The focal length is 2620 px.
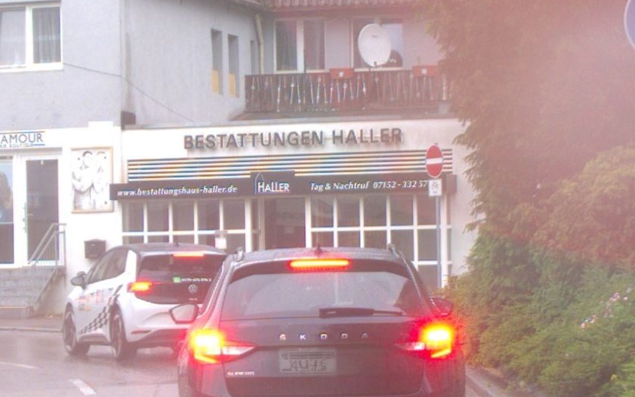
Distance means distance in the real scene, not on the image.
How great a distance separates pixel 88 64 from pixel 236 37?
659 cm

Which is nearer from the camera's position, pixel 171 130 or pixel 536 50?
pixel 536 50

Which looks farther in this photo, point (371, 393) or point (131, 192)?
point (131, 192)

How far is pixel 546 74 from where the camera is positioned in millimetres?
25946

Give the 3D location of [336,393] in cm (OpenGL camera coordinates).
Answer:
(11, -112, -1511)

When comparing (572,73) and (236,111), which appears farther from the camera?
(236,111)

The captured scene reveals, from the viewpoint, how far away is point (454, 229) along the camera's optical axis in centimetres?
4936

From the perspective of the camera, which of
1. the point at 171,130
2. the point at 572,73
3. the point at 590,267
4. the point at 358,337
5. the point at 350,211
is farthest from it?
the point at 350,211

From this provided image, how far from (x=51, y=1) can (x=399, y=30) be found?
9901 mm

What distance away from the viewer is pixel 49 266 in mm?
51892

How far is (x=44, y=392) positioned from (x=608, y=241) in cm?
792

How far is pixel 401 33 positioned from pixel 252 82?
3.58m

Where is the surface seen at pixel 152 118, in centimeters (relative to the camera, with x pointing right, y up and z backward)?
(-327, 156, -5162)

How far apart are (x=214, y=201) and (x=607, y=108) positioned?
25.8 m

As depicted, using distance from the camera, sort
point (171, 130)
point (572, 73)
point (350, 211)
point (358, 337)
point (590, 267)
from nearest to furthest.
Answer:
point (358, 337), point (590, 267), point (572, 73), point (171, 130), point (350, 211)

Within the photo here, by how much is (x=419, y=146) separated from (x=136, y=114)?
5.82m

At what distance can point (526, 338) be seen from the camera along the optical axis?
2500 cm

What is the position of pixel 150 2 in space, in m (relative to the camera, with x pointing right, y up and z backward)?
(-3.29, 3.84, -51.73)

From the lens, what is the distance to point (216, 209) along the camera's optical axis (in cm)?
5016

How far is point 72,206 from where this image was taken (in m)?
56.1

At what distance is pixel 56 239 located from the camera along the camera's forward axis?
56.2 meters

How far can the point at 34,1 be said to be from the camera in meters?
52.0

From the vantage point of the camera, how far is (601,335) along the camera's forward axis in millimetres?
19270
